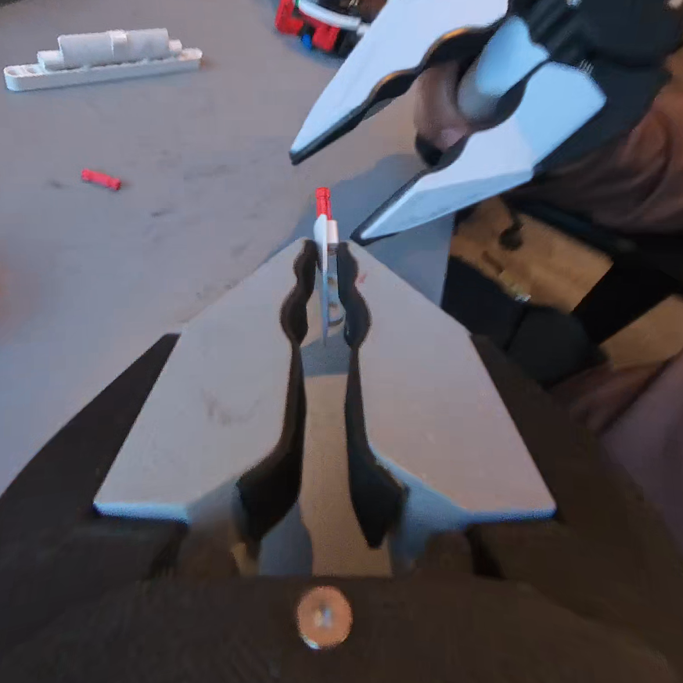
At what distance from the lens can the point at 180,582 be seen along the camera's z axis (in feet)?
0.182

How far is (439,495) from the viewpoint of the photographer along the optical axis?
6.9cm

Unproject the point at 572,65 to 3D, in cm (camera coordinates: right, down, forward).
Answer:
(8.4, -10.2, 16.3)

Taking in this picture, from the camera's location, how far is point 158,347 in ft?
0.301

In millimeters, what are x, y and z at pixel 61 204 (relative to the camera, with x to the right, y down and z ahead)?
(-117, -59, 186)

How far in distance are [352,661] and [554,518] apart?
0.033 meters

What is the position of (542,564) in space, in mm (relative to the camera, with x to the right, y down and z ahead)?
(25, 27, 63)

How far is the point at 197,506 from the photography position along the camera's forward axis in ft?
0.219

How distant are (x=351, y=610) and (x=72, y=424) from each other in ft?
0.172

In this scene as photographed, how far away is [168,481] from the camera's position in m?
0.070

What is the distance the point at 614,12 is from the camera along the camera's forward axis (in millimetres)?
157

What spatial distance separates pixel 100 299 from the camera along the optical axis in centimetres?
17.6

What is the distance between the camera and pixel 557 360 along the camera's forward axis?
37.6 cm

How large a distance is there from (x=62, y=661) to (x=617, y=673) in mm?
55

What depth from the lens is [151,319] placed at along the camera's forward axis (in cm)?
18.1
